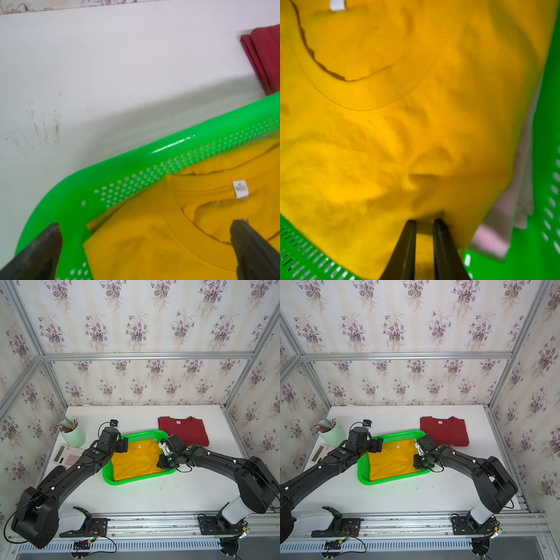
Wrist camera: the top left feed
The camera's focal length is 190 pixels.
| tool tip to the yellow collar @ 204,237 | 13.4 cm. |
